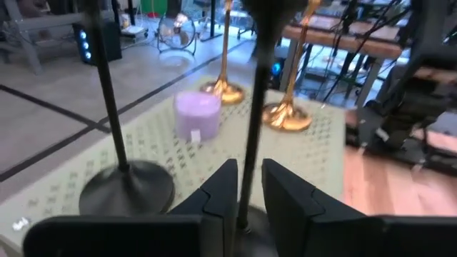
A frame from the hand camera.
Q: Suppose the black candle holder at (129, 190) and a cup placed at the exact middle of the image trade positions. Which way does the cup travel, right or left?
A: Left
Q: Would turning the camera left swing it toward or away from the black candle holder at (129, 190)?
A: Toward
